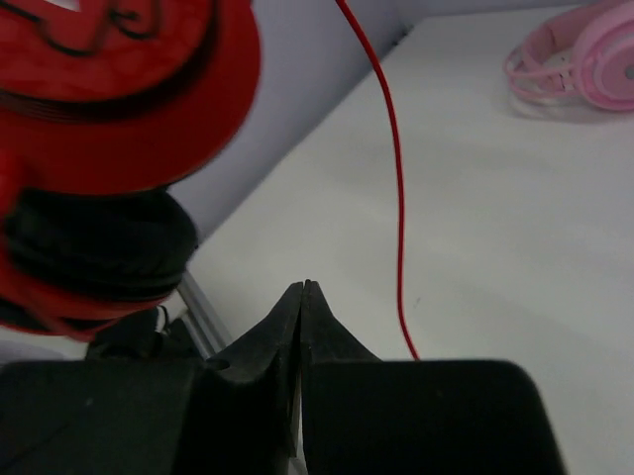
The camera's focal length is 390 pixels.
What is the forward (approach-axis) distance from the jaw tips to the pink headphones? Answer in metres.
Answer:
About 0.318 m.
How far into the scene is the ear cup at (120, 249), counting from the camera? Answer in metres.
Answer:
That's 0.125 m.
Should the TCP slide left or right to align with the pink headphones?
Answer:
Right.
